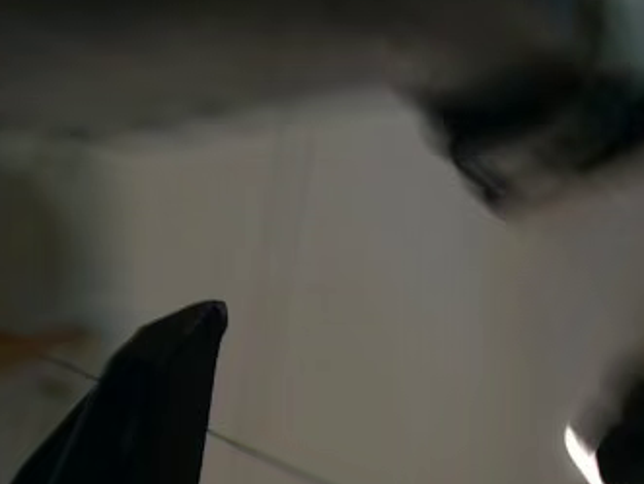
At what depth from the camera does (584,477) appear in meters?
0.632

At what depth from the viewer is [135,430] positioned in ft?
0.260

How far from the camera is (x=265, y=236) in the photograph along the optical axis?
84.4 centimetres

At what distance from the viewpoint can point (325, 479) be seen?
798 millimetres

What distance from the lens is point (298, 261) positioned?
2.697 ft
